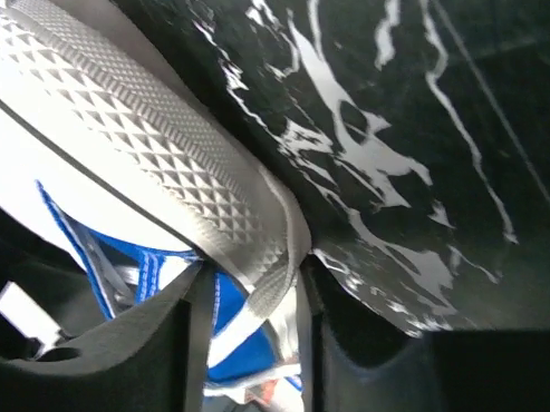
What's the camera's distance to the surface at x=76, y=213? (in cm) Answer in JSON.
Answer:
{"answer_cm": 14.3}
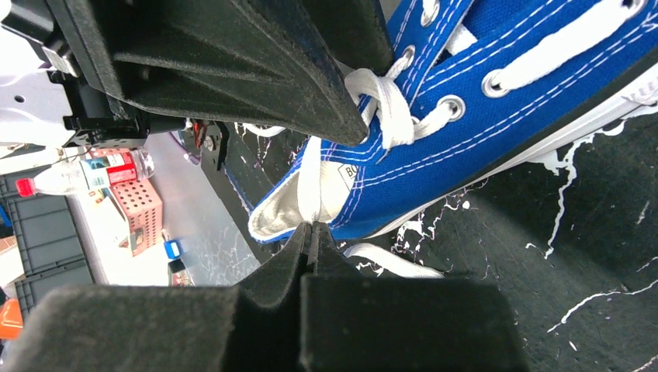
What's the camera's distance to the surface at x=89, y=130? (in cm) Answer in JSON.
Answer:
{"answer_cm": 33.2}
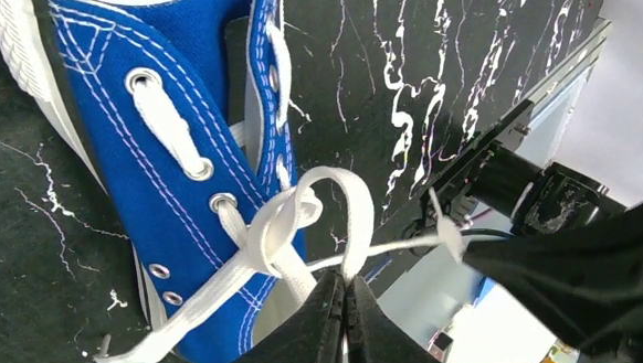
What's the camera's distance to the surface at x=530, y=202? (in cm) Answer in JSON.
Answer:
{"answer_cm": 45.3}
